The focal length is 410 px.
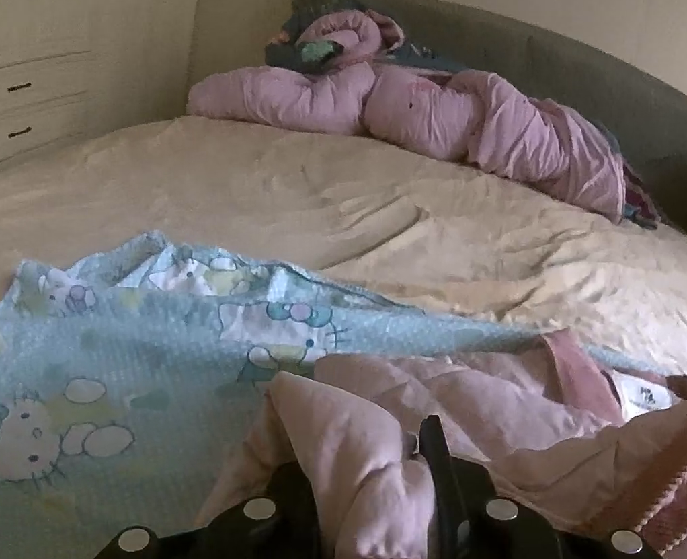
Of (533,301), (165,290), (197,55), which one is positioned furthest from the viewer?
(197,55)

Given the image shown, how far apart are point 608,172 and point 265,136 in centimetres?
90.6

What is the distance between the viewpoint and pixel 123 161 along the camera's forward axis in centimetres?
73.2

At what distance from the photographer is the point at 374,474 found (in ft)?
0.26

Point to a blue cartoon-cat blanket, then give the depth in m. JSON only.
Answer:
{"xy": [41, 407], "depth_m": 0.227}

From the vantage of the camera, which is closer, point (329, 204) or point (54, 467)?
point (54, 467)

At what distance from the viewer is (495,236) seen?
2.149ft

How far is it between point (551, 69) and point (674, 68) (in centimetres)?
70.2

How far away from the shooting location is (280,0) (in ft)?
6.05

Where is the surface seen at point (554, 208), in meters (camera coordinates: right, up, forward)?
(0.515, 0.190, 0.922)

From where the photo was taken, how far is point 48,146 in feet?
4.88

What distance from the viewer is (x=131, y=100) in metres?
1.91

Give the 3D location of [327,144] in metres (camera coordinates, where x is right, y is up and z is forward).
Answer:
(-0.047, 0.352, 1.042)

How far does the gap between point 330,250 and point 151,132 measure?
0.73m

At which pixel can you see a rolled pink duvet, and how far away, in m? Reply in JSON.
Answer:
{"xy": [446, 111], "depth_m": 1.059}

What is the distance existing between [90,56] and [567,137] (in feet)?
6.62

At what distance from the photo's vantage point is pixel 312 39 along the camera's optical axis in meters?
1.20

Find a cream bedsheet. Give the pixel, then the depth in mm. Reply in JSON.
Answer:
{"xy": [310, 204], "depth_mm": 646}

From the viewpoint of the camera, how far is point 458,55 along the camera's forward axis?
1.52m
